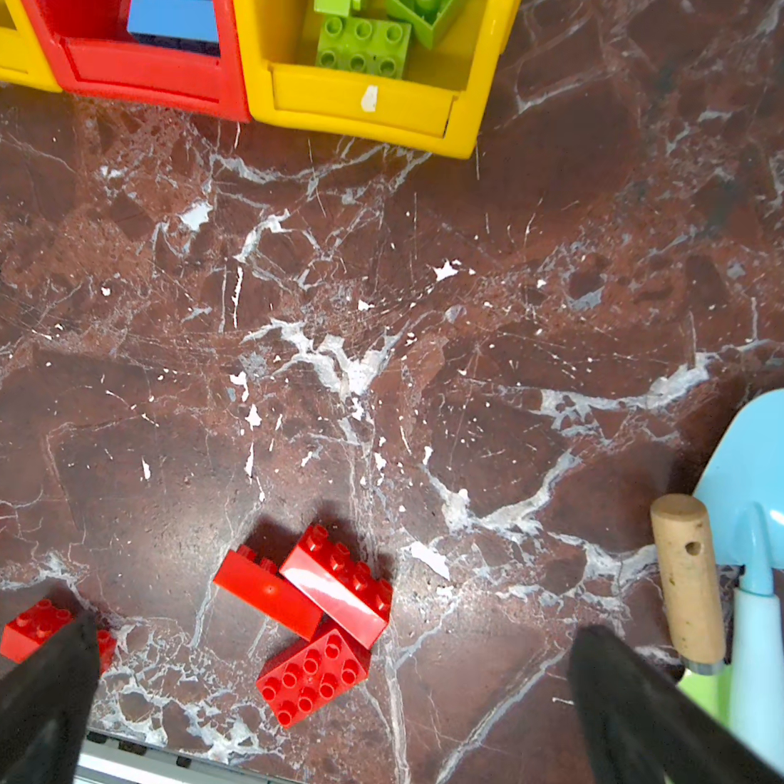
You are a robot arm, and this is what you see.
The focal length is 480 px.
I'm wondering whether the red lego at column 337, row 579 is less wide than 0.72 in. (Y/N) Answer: N
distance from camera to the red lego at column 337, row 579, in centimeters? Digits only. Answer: 26.5
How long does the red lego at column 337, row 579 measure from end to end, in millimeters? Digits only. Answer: 63
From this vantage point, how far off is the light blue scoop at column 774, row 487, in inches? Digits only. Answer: 9.4
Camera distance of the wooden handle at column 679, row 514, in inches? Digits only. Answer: 8.9
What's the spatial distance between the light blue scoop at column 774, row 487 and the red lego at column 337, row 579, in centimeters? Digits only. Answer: 22.4
